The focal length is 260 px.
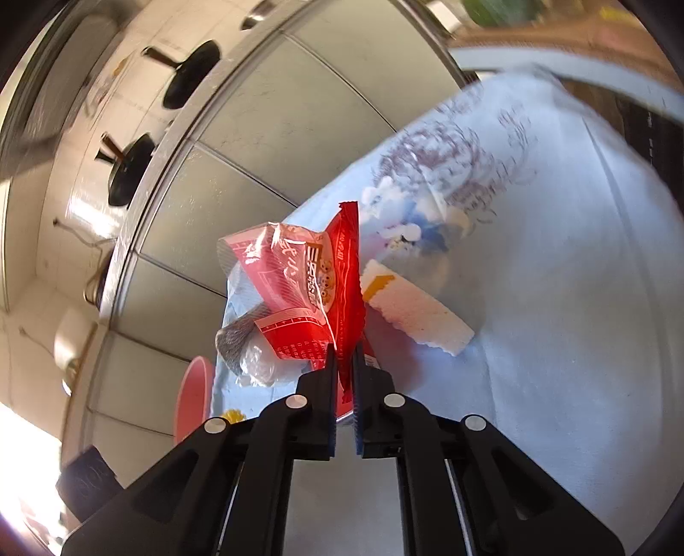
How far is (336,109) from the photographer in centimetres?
64.2

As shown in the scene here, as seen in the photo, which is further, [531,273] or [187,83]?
[187,83]

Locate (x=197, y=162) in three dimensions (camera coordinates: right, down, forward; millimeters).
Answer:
(-399, -328, 590)

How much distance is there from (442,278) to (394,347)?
2.15 inches

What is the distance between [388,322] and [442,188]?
11.3 cm

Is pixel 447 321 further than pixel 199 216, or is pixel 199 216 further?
pixel 199 216

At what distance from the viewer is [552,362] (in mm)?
92

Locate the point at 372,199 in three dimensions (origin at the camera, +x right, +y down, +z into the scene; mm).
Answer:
(30, -80, 247)

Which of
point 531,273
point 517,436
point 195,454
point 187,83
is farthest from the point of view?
point 187,83

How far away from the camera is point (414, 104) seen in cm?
69.9

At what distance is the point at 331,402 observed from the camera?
3.01 inches

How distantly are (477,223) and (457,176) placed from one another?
51 millimetres

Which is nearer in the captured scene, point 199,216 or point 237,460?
point 237,460

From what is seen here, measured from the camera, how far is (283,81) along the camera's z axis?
54.6cm

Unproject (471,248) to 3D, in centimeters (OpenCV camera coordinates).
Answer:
(8.2, -2.1, 15.3)

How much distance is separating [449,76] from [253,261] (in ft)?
3.250

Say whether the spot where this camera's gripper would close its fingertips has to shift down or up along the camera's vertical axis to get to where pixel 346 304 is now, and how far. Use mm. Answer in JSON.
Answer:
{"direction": "up", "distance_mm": 27}

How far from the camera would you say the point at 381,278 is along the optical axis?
0.592 ft

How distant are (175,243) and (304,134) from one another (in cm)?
50.5

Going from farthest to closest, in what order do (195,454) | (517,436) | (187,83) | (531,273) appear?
(187,83)
(531,273)
(517,436)
(195,454)

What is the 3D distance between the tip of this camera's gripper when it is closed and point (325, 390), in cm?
4.7

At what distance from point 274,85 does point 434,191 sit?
0.629m

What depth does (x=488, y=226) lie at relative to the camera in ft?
0.488

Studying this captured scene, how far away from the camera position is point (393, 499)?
4.48 inches

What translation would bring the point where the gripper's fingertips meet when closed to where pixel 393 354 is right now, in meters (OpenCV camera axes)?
(0.032, 0.010, 0.034)

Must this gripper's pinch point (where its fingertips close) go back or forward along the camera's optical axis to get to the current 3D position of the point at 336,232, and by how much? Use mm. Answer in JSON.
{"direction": "back", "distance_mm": 18}

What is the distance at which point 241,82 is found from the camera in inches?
19.99
